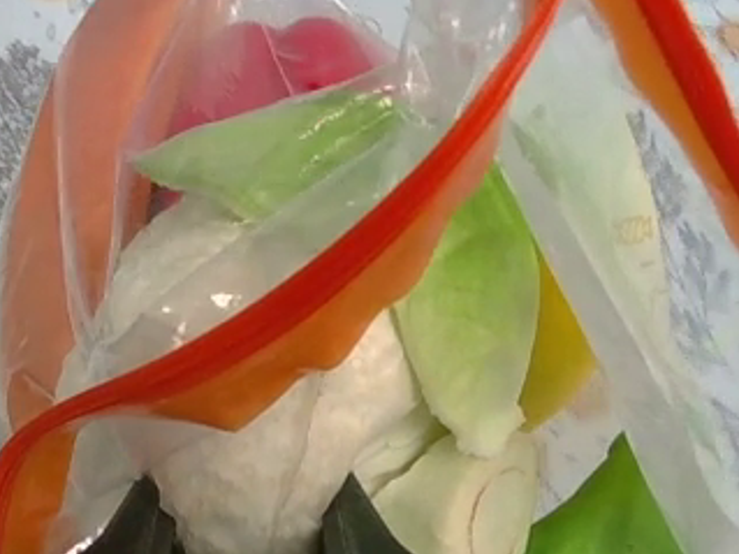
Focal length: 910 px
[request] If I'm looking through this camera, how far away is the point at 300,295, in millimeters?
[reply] The camera is 118 millimeters from the point at 300,295.
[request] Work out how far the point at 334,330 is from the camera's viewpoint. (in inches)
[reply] Somewhere near 4.8 inches.
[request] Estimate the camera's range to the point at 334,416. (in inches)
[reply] That's 4.8 inches.
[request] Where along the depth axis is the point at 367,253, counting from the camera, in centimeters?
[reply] About 12.2 centimeters.
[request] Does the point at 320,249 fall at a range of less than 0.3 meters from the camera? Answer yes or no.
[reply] Yes
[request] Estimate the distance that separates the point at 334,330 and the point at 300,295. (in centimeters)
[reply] About 0.8 centimeters.
